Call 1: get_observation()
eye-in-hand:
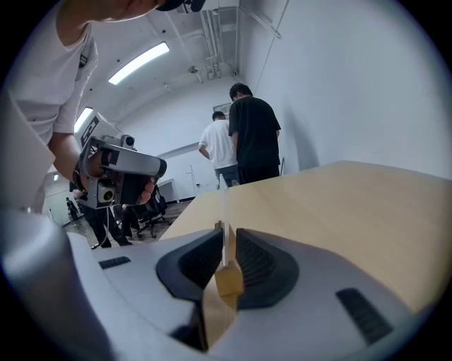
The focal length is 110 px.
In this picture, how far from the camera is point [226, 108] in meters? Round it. Depth: 2.2 m.
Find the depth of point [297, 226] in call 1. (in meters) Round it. Roughly 0.2 m from the viewpoint.
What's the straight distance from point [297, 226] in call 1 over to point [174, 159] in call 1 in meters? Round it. Approximately 2.9 m.
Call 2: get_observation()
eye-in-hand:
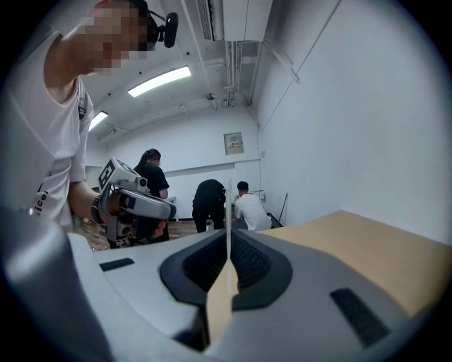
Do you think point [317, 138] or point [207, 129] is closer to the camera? Should be point [317, 138].
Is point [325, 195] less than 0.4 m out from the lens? no
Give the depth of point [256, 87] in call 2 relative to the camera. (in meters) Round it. The camera is 1.7 m from point [256, 87] in call 2.
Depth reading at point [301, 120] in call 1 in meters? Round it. That's 0.8 m.
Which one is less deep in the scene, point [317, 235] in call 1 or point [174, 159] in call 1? Point [317, 235] in call 1, I think.
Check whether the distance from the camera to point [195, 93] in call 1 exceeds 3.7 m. no
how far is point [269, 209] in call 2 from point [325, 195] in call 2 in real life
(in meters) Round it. About 1.6 m apart.
